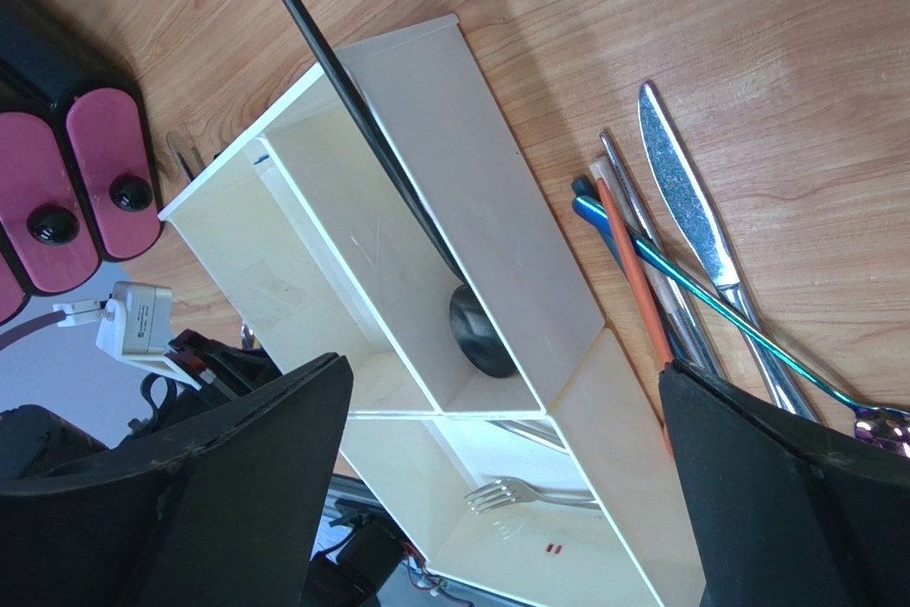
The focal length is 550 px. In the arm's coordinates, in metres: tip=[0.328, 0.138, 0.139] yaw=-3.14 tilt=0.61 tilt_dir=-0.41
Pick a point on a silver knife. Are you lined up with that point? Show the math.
Silver knife: at (687, 203)
Spot straight below the gripper: (658, 192)
Offset right in the picture ≈ 0.013 m
Offset up in the picture ≈ -0.002 m
Picture right, in the arm's axes = (cos(yaw), sin(yaw)) = (cos(-3.14), sin(-3.14)) = (-1.000, -0.002)
Picture up, in the arm's axes = (-sin(yaw), cos(yaw)) = (0.002, -1.000)
Move = offset right * picture right + offset up * picture up = 0.013 * (-1.000, -0.002) + (-0.002) * (0.002, -1.000) = (-0.013, 0.002) m
New position = tip + move = (0.328, 0.138) + (-0.013, 0.002) = (0.315, 0.140) m
Length of the move = sqrt((-0.013)^2 + 0.002^2) = 0.013 m
Lined up (within 0.02 m)? 0.013 < 0.02, so yes
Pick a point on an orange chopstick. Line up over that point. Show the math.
Orange chopstick: at (631, 265)
Spot straight below the gripper: (658, 192)
Offset right in the picture ≈ -0.004 m
Offset up in the picture ≈ -0.032 m
Picture right, in the arm's axes = (cos(yaw), sin(yaw)) = (cos(-3.14), sin(-3.14)) = (-1.000, -0.002)
Picture up, in the arm's axes = (-sin(yaw), cos(yaw)) = (0.002, -1.000)
Move = offset right * picture right + offset up * picture up = -0.004 * (-1.000, -0.002) + (-0.032) * (0.002, -1.000) = (0.004, 0.032) m
New position = tip + move = (0.328, 0.138) + (0.004, 0.032) = (0.332, 0.170) m
Length of the move = sqrt(0.004^2 + 0.032^2) = 0.032 m
Lined up before moving (within 0.02 m)? 0.032 >= 0.02, so no
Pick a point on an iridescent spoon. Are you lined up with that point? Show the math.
Iridescent spoon: at (902, 431)
Spot straight below the gripper: (658, 192)
Offset right in the picture ≈ 0.119 m
Offset up in the picture ≈ -0.075 m
Picture right, in the arm's axes = (cos(yaw), sin(yaw)) = (cos(-3.14), sin(-3.14)) = (-1.000, -0.002)
Picture up, in the arm's axes = (-sin(yaw), cos(yaw)) = (0.002, -1.000)
Move = offset right * picture right + offset up * picture up = 0.119 * (-1.000, -0.002) + (-0.075) * (0.002, -1.000) = (-0.119, 0.075) m
New position = tip + move = (0.328, 0.138) + (-0.119, 0.075) = (0.209, 0.213) m
Length of the move = sqrt((-0.119)^2 + 0.075^2) = 0.141 m
Lined up (within 0.02 m)? 0.141 >= 0.02, so no
